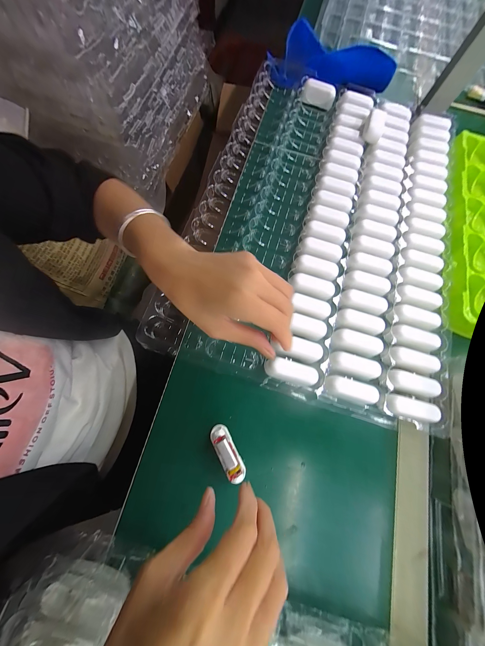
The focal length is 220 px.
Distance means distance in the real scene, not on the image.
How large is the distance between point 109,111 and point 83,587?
2.690ft

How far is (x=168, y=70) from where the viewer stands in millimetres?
633

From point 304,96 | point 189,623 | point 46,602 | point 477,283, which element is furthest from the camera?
point 304,96

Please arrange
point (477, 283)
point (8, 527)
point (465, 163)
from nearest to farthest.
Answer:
point (8, 527)
point (477, 283)
point (465, 163)

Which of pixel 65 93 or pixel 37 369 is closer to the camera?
pixel 37 369

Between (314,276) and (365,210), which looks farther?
(365,210)

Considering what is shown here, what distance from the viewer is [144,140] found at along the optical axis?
0.650 metres

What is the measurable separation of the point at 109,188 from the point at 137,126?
525 mm

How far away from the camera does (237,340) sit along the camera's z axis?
0.206 m

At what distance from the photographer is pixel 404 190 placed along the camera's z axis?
361 mm

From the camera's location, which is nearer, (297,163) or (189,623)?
(189,623)

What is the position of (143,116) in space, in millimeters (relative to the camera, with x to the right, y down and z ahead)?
(-273, -567, 600)

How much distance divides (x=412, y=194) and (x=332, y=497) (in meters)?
0.535

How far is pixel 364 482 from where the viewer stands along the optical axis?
1.328 ft

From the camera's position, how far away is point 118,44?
46.5cm

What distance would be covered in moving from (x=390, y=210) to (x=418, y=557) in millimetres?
452

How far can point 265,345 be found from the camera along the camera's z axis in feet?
0.676

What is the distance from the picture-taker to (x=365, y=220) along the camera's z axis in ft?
1.109

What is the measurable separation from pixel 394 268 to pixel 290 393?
238mm

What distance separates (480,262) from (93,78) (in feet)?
2.840

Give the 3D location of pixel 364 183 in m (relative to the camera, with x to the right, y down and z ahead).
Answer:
(0.201, -0.231, 0.361)

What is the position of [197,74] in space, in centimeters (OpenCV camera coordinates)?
(-16.7, -92.4, 81.5)

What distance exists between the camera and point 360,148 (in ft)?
1.246
